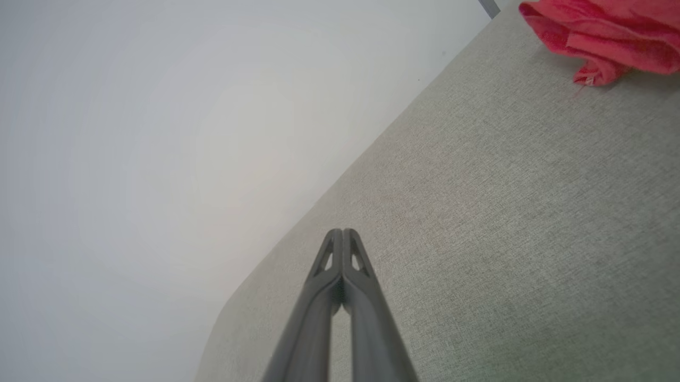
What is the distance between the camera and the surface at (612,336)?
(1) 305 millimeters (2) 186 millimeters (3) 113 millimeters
3
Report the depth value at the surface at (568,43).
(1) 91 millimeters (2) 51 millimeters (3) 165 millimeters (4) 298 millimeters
3
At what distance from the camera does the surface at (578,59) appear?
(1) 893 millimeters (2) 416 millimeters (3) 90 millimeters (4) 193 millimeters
4
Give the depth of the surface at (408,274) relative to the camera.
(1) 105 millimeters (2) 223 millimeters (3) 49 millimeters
2
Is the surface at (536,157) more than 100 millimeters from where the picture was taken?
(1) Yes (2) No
1
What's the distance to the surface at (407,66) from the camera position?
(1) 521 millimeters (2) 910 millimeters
1
